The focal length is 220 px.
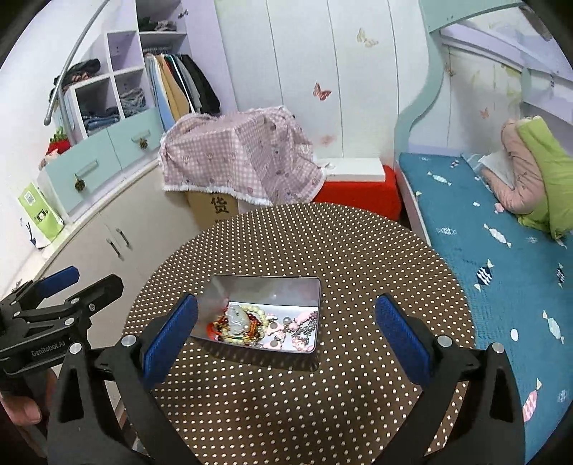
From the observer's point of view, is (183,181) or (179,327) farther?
(183,181)

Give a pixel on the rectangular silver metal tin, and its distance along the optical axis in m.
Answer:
(265, 286), 0.276 m

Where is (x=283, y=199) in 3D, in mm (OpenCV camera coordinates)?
(-19, -209, 1324)

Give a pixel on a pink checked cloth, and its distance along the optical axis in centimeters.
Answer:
[240, 157], 88.1 centimeters

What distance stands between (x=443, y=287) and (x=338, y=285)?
16.7 cm

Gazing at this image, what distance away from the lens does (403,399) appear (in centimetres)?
16.5

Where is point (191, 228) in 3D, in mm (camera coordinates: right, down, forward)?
(-575, -30, 1264)

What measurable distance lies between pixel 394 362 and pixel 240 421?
0.190 metres

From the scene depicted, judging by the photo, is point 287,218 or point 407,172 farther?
point 407,172

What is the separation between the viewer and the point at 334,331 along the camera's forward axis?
0.258 m

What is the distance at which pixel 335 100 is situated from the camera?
125.3 cm

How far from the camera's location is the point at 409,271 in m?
0.304

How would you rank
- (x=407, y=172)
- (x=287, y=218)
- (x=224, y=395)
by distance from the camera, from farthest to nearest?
(x=407, y=172), (x=287, y=218), (x=224, y=395)

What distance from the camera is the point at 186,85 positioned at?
1.049 metres

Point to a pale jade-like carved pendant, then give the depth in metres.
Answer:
(237,318), 0.279 metres

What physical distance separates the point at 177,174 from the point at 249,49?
100.5cm

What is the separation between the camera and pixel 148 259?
0.955 meters

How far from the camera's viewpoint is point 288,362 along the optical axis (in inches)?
8.33

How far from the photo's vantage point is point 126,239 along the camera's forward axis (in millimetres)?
816

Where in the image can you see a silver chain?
(301, 327)

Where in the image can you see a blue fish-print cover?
[494, 229]

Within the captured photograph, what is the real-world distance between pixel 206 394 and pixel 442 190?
1.233 m
